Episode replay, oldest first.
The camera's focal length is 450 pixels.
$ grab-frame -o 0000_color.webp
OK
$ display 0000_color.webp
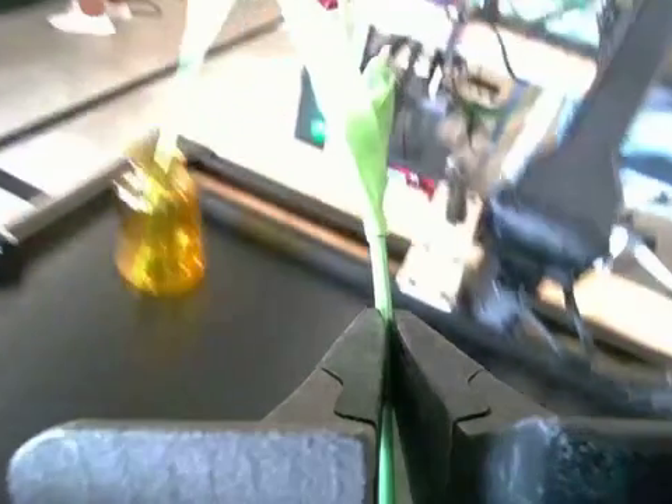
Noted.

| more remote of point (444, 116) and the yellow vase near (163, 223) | Point (444, 116) |
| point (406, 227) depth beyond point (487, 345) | 9.2 centimeters |
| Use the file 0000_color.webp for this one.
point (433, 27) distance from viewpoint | 126.7 centimeters |
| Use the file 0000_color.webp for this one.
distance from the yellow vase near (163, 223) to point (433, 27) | 119.0 centimeters |
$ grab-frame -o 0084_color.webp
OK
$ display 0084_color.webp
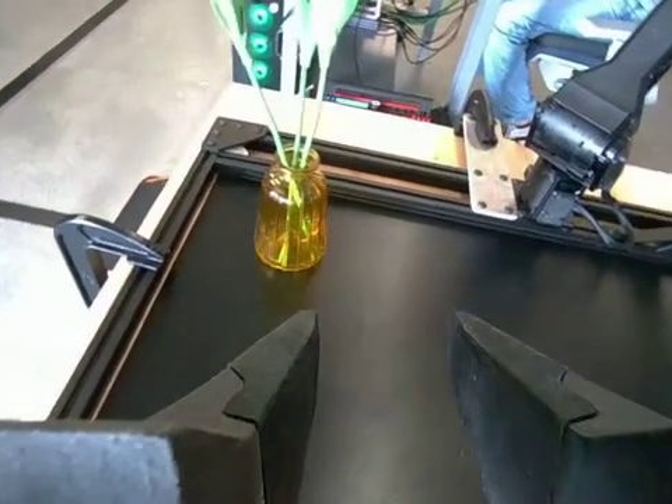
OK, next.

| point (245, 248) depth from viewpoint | 43.7 centimeters |
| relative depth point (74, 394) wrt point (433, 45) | -211.7 centimeters |
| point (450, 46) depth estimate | 246.0 centimeters |
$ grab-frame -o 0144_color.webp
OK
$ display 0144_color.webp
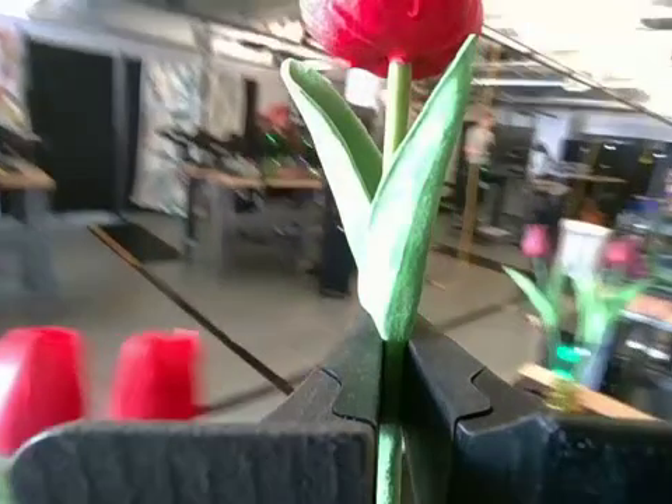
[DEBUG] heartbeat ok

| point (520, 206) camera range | 539.9 centimeters |
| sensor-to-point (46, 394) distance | 16.3 centimeters |
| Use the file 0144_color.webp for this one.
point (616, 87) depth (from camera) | 456.3 centimeters |
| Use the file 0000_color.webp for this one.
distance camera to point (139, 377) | 31.4 centimeters |
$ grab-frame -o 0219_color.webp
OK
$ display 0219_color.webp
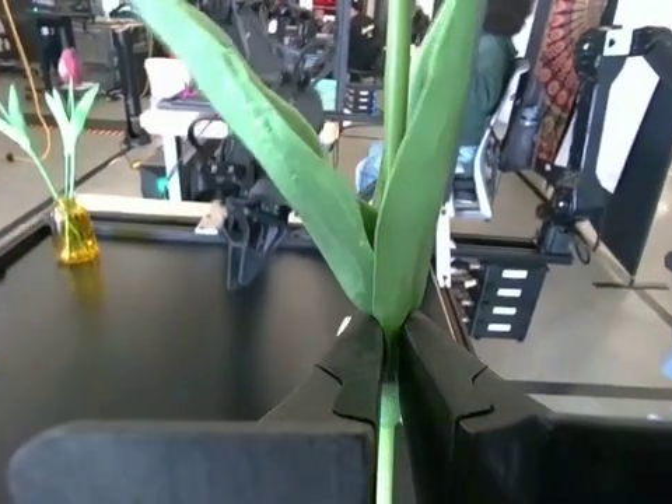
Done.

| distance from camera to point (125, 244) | 84.7 centimeters |
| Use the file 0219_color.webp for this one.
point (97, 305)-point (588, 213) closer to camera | Point (97, 305) |
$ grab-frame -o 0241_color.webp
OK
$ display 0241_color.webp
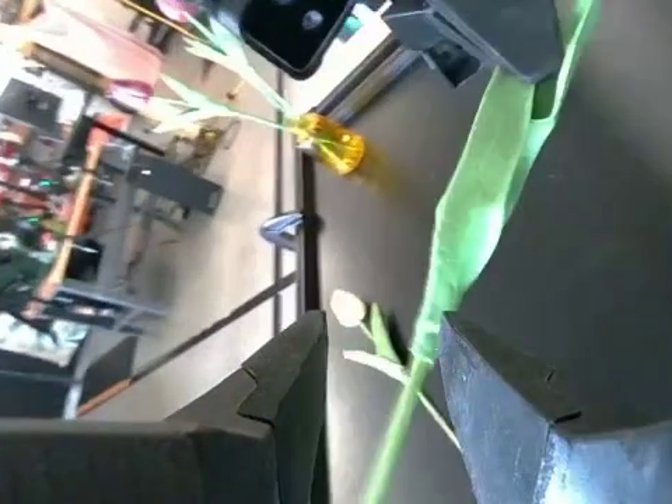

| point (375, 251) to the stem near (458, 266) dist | 45.8 centimeters |
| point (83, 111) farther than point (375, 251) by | 354.6 centimeters |
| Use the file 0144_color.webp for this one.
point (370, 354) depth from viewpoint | 7.9 centimeters |
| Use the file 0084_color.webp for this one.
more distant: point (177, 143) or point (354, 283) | Point (177, 143) |
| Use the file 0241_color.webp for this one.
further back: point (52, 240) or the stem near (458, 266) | Point (52, 240) |
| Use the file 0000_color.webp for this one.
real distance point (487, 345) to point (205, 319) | 24.0 centimeters |
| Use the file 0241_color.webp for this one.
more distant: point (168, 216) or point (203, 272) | Point (168, 216) |
